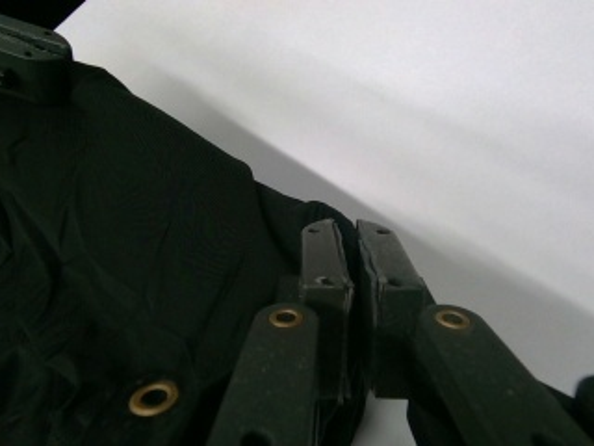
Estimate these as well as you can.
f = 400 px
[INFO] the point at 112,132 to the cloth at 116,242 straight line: 5.2 centimetres.
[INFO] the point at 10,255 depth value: 19.9 centimetres.
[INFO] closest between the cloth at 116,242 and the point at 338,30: The cloth at 116,242.
